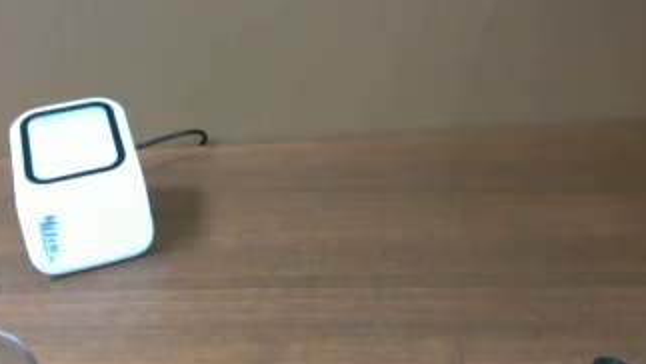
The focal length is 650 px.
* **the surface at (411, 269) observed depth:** 0.442 m
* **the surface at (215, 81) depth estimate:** 0.599 m
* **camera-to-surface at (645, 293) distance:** 0.410 m
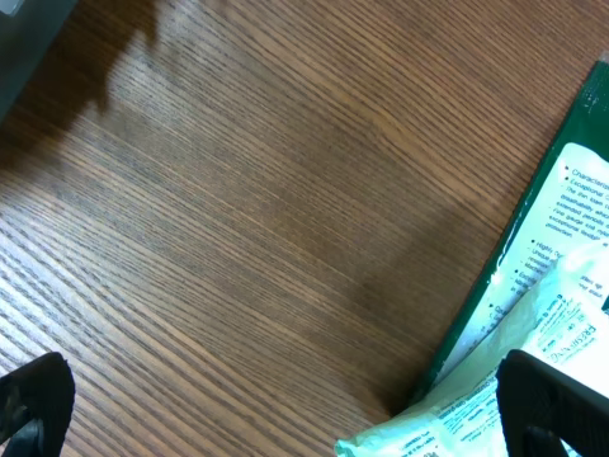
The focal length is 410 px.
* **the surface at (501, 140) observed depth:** 0.188 m
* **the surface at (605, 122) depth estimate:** 0.187 m
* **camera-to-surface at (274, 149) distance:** 0.182 m
